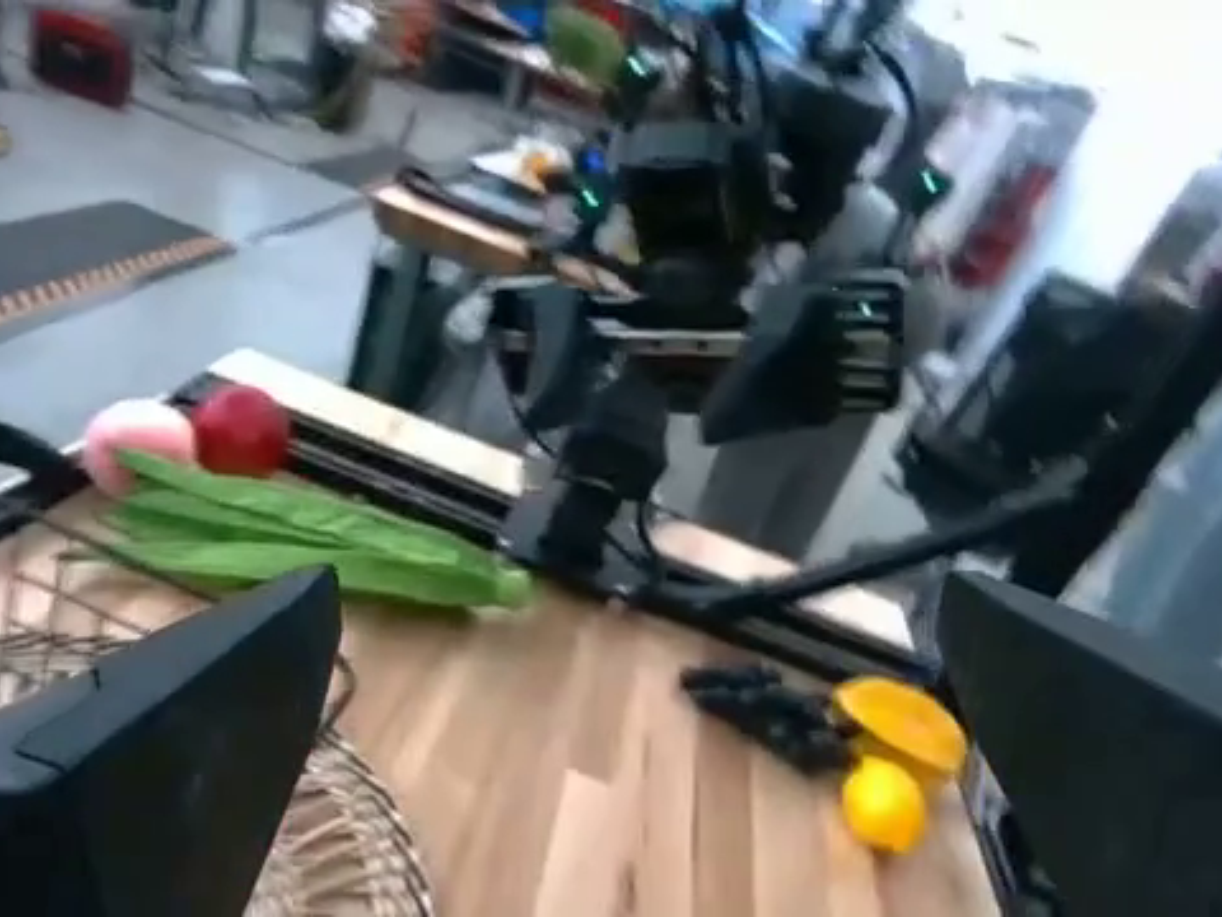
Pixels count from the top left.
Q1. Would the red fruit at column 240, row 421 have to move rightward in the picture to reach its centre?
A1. yes

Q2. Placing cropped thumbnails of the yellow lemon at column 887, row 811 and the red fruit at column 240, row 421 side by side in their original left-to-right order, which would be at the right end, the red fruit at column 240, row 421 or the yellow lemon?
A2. the yellow lemon

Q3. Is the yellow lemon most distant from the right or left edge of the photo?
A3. left

